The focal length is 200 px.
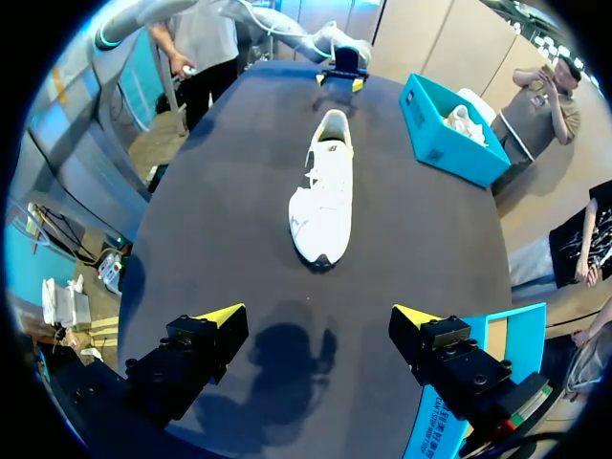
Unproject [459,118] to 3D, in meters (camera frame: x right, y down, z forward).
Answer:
(0.484, -0.406, 0.484)

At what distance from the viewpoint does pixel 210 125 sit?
45.1 cm

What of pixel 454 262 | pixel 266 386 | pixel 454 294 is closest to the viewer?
pixel 266 386

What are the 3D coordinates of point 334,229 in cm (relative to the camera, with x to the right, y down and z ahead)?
(2.2, -0.8, 30.2)

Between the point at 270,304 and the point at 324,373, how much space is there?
148 mm

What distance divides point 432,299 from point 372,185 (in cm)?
27.5

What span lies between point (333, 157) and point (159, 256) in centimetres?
38.3

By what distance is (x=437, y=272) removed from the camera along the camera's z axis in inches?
14.33

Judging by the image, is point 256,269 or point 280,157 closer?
point 256,269

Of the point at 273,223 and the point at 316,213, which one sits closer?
the point at 316,213

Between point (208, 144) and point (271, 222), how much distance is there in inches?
11.41

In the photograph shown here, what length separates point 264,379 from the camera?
0.845 ft

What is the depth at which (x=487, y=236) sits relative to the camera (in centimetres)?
42.1

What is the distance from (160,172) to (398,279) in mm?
1239

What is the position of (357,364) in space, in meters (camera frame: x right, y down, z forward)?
(0.063, 0.217, 0.284)

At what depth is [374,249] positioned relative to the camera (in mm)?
367

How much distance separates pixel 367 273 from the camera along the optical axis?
348mm

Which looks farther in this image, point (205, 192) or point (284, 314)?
point (205, 192)

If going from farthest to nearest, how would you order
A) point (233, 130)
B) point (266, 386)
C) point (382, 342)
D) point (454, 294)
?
point (233, 130) → point (454, 294) → point (382, 342) → point (266, 386)

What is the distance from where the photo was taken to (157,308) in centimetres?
26.8

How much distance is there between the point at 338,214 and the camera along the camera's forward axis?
30.6cm

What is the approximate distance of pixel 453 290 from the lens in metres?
0.353

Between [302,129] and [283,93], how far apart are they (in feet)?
0.732
